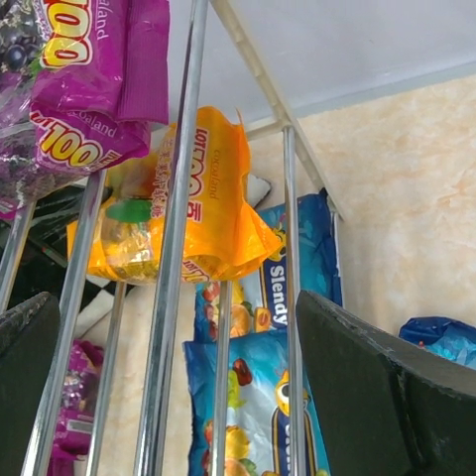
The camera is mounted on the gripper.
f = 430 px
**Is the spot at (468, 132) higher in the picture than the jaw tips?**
yes

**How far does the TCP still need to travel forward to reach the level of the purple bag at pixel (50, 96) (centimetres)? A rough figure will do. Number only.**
10

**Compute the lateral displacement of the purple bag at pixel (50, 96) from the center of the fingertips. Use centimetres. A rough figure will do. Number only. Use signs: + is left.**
+6

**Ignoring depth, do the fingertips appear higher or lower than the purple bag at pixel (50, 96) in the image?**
lower

